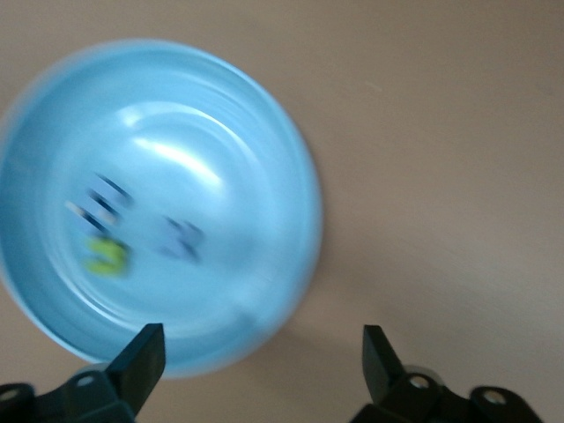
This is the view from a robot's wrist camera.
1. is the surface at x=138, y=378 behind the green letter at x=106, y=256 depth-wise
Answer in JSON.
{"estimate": false}
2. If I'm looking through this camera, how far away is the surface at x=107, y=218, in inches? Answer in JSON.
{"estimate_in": 8.7}
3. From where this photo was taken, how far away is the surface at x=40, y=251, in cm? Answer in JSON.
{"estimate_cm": 21.8}
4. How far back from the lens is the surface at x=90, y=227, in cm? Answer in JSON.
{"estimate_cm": 22.1}
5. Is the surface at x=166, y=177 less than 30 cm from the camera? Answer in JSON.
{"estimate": true}
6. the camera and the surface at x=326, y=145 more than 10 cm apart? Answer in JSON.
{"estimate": true}
